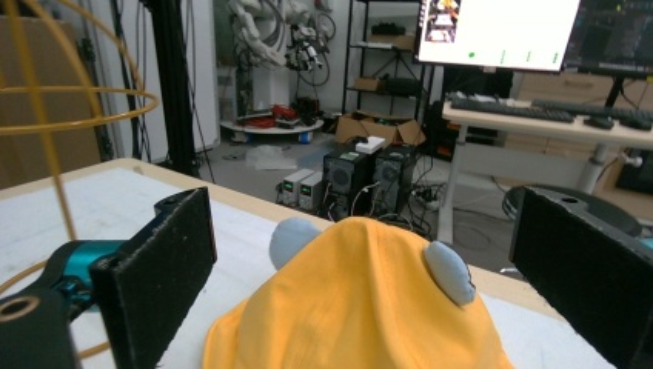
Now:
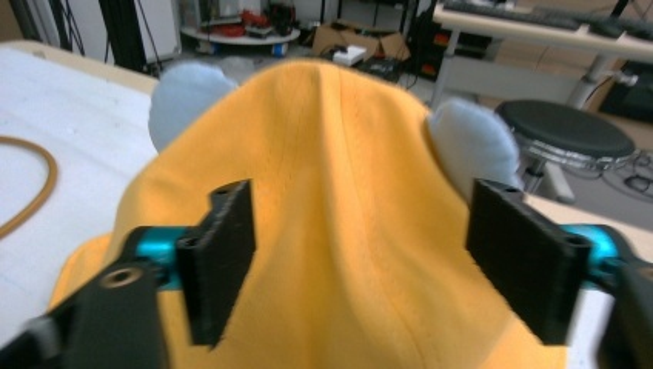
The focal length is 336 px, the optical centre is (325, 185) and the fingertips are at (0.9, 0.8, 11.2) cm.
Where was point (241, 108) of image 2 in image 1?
[323, 244]
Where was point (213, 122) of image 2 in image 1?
[309, 255]
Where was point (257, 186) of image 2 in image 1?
[331, 287]
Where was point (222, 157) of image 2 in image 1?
[313, 271]
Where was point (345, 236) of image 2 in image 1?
[383, 316]
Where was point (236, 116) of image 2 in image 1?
[320, 249]
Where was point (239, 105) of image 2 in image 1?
[322, 243]
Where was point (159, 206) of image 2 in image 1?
[281, 299]
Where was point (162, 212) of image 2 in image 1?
[282, 302]
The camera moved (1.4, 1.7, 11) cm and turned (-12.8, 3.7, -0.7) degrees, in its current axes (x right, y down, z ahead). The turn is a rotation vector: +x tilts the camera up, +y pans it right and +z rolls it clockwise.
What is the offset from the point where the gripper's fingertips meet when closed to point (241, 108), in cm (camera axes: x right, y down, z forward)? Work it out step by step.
Same point in image 1: (323, 244)
Lens distortion: small
Corrected for the turn = (323, 244) rotated by (12.8, -3.7, 0.7) degrees = (301, 168)
Shift in x = 301 − 241 = 60 px
Pixels from centre = 301 − 325 = -24 px
Depth = (focal length × move right − pixels from centre × move ahead) ÷ shift = (336 × 1.4 − (-24) × 11) ÷ 60 = (470.4 − (-264)) ÷ 60 = 734.4 ÷ 60 = 12.2 cm
Right of the camera = (x − centre x) × depth ÷ focal length = (241 − 325) × 12.2 ÷ 336 = -3.0 cm
Down from the camera = (y − centre y) × depth ÷ focal length = (108 − 185) × 12.2 ÷ 336 = -2.8 cm
Offset = (right, down, depth) − fingertips = (-3.0, -2.8, 12.2) − (0.9, 0.8, 11.2) = (-3.9, -3.6, 1.0) cm
Between the fingers? no
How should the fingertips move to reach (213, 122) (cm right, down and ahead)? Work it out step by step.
Same point in image 1: (309, 255)
Lens distortion: small
Corrected for the turn = (309, 255) rotated by (12.8, -3.7, 0.7) degrees = (287, 179)
Shift in x = 287 − 213 = 74 px
Pixels from centre = 287 − 325 = -38 px
Depth = (focal length × move right − pixels from centre × move ahead) ÷ shift = (336 × 1.4 − (-38) × 11) ÷ 74 = (470.4 − (-418)) ÷ 74 = 888.4 ÷ 74 = 12.0 cm
Right of the camera = (x − centre x) × depth ÷ focal length = (213 − 325) × 12.0 ÷ 336 = -4.0 cm
Down from the camera = (y − centre y) × depth ÷ focal length = (122 − 185) × 12.0 ÷ 336 = -2.2 cm
Offset = (right, down, depth) − fingertips = (-4.0, -2.2, 12.0) − (0.9, 0.8, 11.2) = (-4.9, -3.0, 0.8) cm
Between the fingers? no
